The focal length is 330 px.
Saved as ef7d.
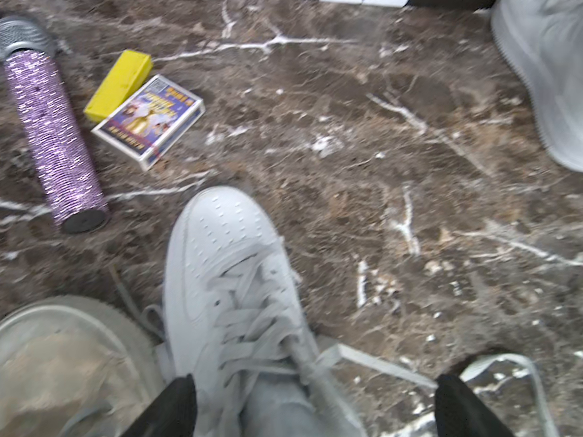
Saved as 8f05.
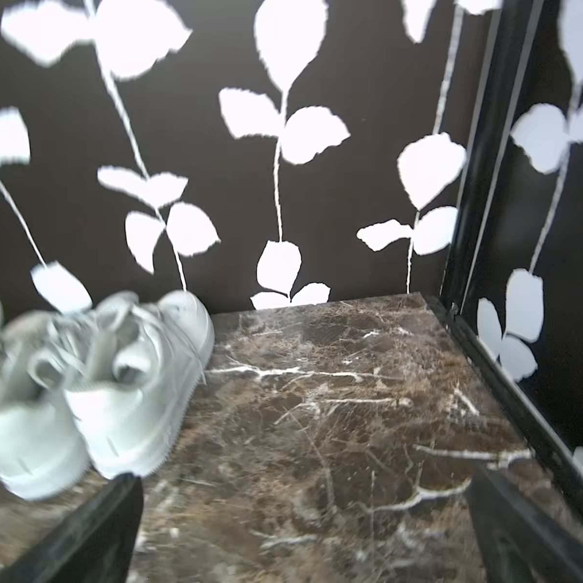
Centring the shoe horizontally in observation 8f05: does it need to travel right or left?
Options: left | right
right
